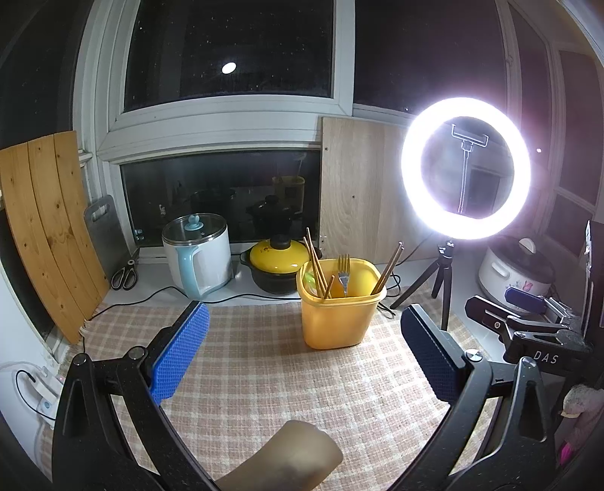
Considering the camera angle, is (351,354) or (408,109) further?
(408,109)

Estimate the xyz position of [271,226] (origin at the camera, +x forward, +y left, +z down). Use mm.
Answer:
(725, 99, -38)

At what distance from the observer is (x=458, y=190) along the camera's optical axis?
1.167 feet

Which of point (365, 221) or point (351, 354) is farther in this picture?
point (365, 221)

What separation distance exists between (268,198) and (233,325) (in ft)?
1.252

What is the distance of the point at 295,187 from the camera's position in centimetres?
68.0

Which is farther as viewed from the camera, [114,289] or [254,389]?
[114,289]

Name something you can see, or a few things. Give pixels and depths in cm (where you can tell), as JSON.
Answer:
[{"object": "metal fork", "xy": [344, 274], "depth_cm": 44.2}, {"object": "yellow-lidded black pot", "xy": [278, 268], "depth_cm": 50.9}, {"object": "counter", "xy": [460, 313]}, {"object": "lit ring light", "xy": [466, 168]}, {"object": "glass lid", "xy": [207, 231]}, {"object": "yellow plastic container", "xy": [338, 321], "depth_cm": 36.2}]

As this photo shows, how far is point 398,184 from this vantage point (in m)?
0.612

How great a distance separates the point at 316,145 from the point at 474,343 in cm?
63.5

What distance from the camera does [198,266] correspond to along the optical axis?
0.477m

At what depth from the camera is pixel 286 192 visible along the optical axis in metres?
0.682

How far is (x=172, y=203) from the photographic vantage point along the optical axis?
0.628 meters

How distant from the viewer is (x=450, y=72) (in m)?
0.549

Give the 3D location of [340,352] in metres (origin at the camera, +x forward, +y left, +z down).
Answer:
(0.403, -0.072, 0.217)

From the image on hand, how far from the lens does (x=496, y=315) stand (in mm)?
123

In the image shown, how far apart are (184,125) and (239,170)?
206mm

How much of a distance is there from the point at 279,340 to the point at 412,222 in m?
0.517
